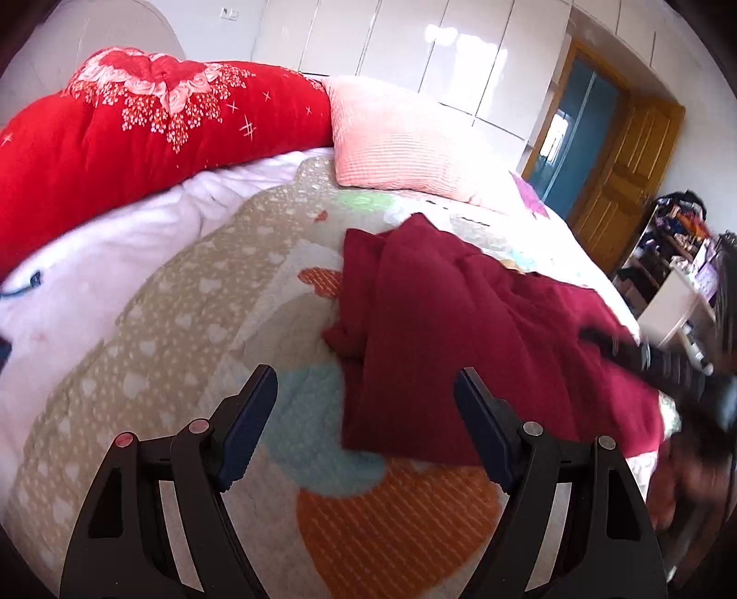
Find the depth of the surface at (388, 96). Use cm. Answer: Approximately 43.2 centimeters
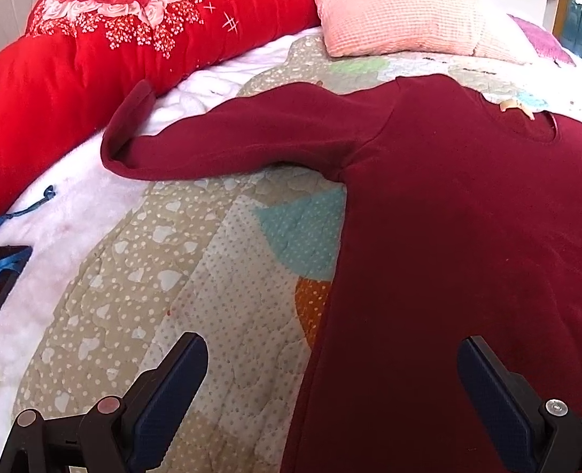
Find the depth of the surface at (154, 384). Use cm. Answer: Approximately 8.3 centimeters
